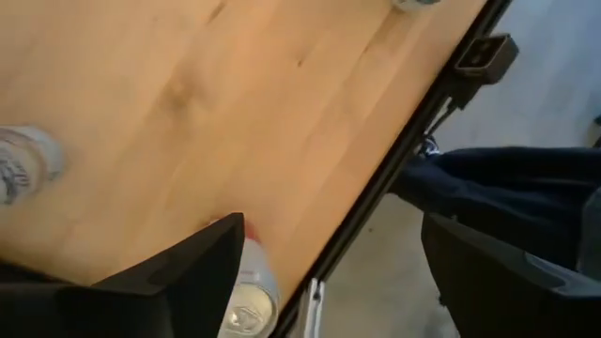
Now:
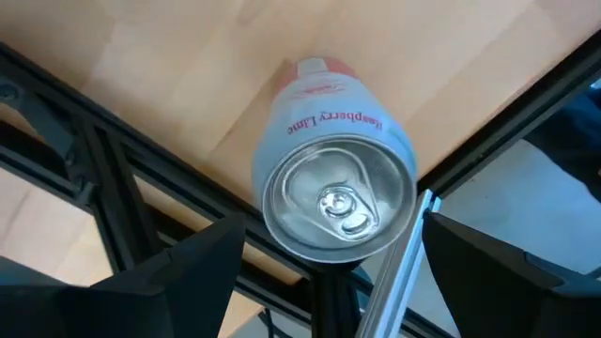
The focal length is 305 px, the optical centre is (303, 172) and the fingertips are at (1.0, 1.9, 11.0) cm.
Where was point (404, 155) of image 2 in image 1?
[274, 294]
